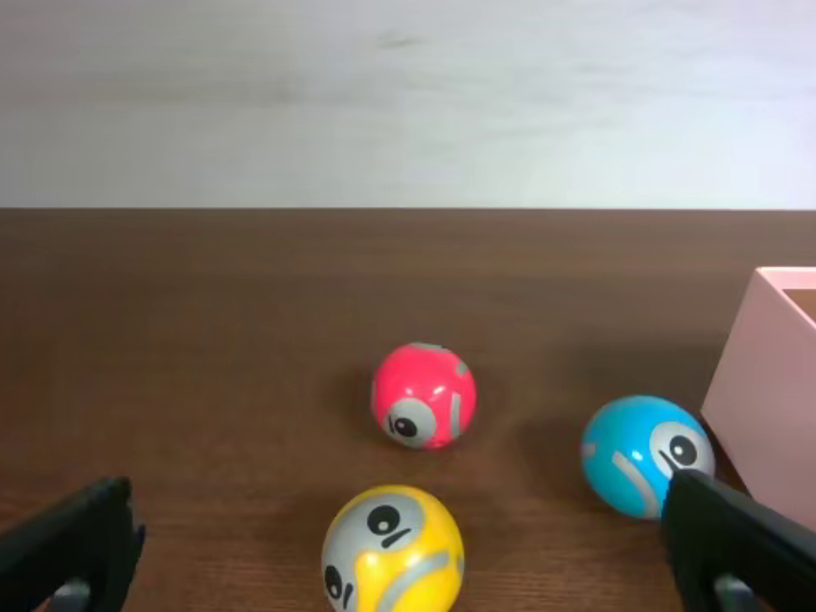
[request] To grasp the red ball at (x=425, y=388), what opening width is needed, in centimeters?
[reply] about 5.5 centimeters
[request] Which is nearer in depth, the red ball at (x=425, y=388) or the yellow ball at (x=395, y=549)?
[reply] the yellow ball
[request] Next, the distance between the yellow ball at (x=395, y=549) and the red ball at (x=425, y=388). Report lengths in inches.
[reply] about 4.0 inches
